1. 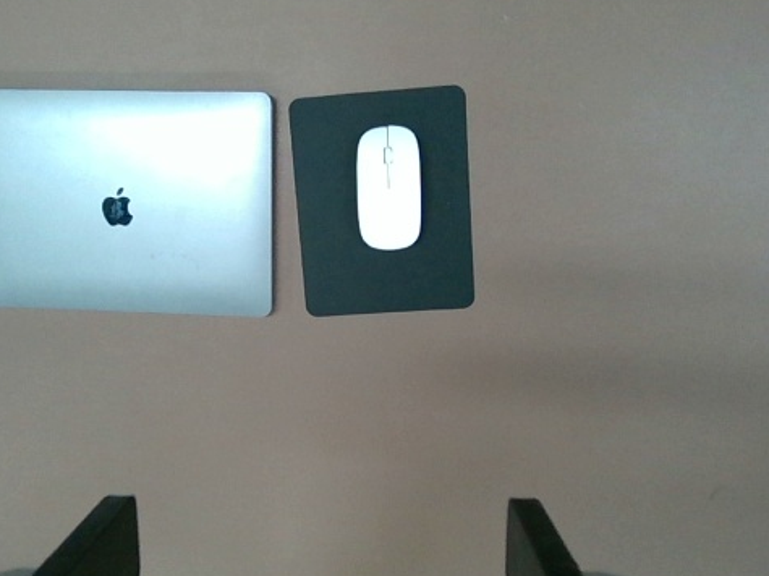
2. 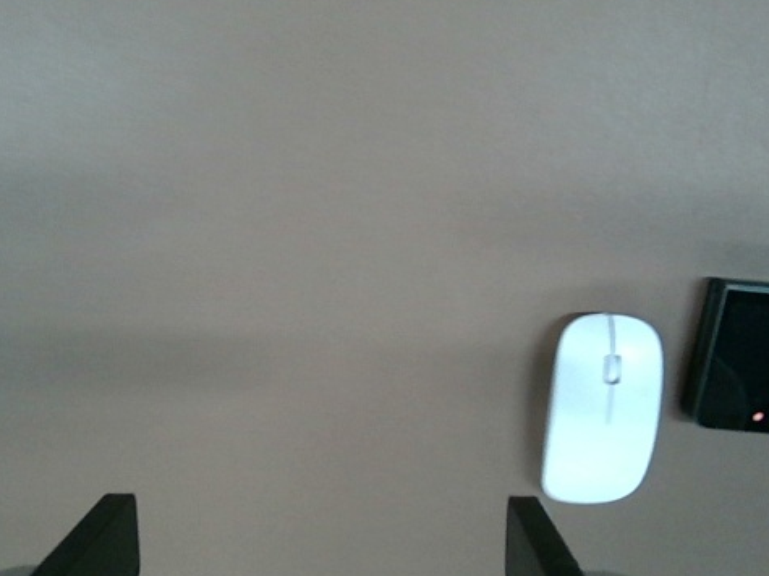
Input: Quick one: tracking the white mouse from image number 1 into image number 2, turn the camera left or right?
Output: Right
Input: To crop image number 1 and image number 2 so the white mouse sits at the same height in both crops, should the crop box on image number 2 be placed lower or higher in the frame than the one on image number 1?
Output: Lower
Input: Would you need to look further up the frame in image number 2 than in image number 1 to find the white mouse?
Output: No
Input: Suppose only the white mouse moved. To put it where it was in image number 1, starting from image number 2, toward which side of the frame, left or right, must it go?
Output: Left
